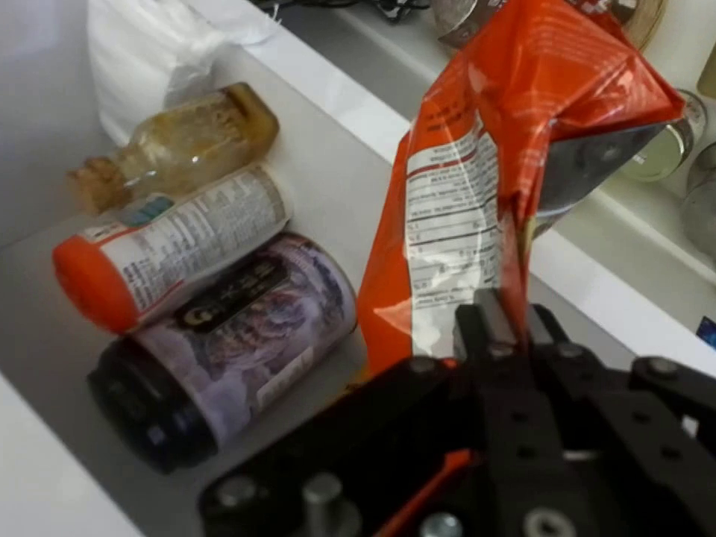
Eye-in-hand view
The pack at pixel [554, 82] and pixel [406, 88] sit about twenty-five inches from each other.
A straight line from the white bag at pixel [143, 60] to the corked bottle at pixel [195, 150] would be three inches long.
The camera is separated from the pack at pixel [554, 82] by six inches.
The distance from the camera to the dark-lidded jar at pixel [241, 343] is fourteen inches.
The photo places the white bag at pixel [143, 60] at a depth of fourteen inches.
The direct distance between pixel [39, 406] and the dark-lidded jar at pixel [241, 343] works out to seven inches.
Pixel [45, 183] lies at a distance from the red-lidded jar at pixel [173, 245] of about seven inches.
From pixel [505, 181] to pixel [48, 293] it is seventeen inches.
